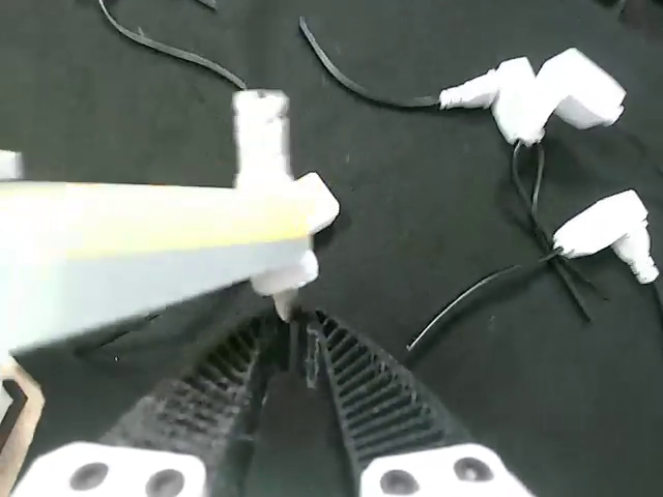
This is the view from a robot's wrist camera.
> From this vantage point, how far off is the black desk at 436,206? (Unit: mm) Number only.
316
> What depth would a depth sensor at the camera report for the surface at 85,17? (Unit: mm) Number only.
329
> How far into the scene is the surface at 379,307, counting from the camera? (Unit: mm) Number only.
291
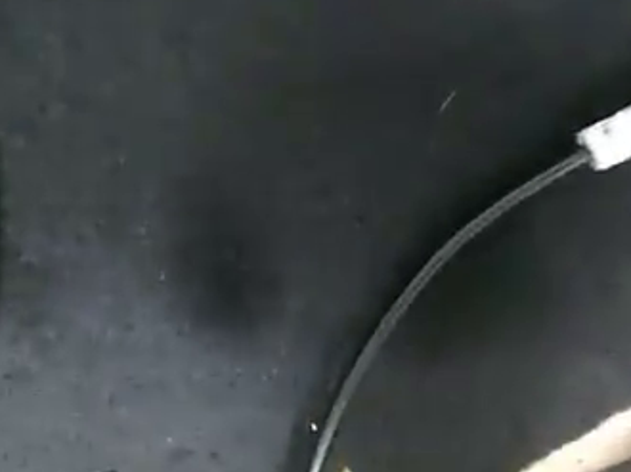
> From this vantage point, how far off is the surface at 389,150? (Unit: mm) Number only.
141
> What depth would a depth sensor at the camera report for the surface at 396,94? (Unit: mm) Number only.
138
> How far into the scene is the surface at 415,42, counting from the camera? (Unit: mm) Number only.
136
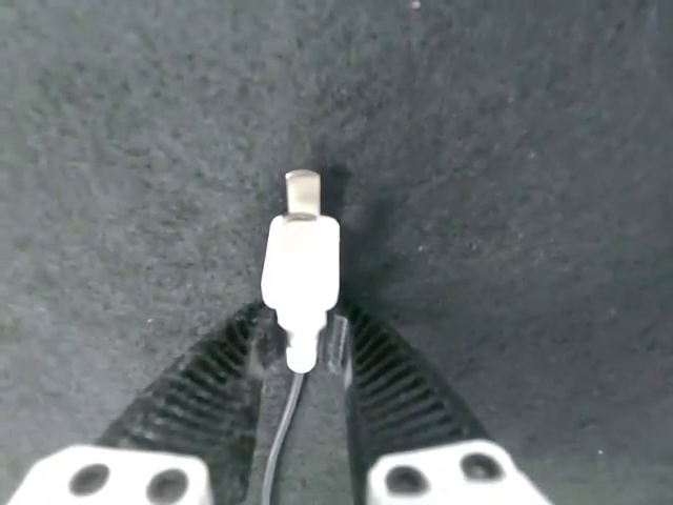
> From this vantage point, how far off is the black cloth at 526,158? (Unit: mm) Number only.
112
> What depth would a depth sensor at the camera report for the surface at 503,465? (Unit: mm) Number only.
77
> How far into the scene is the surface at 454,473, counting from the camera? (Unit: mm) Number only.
76
